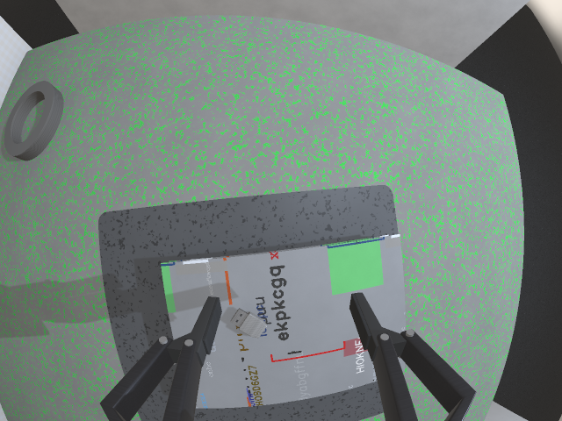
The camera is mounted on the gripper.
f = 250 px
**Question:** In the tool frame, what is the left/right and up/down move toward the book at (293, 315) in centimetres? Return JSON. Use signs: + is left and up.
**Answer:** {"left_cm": -0.8, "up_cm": -4.1}

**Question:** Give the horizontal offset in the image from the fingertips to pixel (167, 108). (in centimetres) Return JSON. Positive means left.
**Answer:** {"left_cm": 12.3}

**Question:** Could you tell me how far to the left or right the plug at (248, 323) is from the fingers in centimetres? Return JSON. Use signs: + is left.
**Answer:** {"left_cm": 2.9}

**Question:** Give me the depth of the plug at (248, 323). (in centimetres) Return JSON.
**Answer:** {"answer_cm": 18.9}

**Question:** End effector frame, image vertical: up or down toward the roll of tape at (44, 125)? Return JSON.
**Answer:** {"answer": "up"}

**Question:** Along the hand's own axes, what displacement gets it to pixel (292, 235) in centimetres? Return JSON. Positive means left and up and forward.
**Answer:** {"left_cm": -0.8, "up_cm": 1.2, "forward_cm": 8.5}

